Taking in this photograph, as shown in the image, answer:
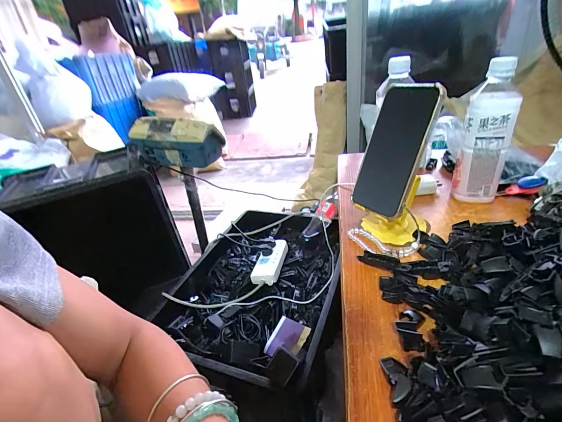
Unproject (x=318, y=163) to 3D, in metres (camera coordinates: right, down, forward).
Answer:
(0.181, -0.230, 1.422)

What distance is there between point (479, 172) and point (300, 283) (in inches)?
20.08

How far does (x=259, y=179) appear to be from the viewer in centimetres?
212.7

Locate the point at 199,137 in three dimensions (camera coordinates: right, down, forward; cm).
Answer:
(-22.2, -19.9, 80.0)

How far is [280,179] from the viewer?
6.917 ft

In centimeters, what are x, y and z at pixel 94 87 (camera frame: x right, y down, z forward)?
(-133.3, -88.1, 210.7)

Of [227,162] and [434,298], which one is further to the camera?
[227,162]

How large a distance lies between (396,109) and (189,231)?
1.41 metres

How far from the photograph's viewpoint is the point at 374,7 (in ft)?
4.30

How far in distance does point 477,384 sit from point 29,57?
2.70m

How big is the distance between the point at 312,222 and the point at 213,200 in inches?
40.70

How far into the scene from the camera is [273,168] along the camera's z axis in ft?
7.45

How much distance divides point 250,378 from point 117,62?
260.0cm

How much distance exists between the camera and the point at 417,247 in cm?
38.1

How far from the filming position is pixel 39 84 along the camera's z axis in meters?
1.80

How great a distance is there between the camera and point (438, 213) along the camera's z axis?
47.4 cm

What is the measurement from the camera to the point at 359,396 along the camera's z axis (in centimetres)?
24.4

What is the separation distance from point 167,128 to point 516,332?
2.871ft

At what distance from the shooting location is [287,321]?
2.304 ft

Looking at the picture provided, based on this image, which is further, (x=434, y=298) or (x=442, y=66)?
(x=442, y=66)

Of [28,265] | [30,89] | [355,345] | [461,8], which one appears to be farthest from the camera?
[30,89]

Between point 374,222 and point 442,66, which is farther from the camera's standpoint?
point 442,66

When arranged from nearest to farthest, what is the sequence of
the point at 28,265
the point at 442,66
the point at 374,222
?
the point at 28,265 < the point at 374,222 < the point at 442,66
